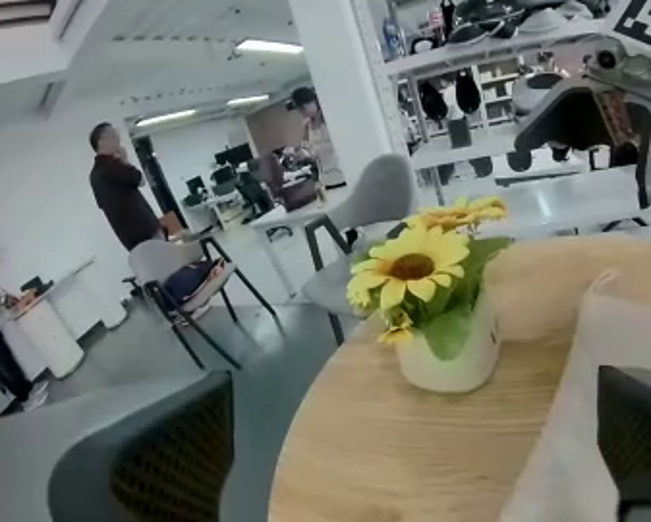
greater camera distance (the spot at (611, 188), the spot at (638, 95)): The spot at (611, 188)
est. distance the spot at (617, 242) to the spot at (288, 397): 1.40 m
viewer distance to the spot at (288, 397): 1.37 m
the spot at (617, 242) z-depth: 0.28 m
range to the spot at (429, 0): 1.21 m
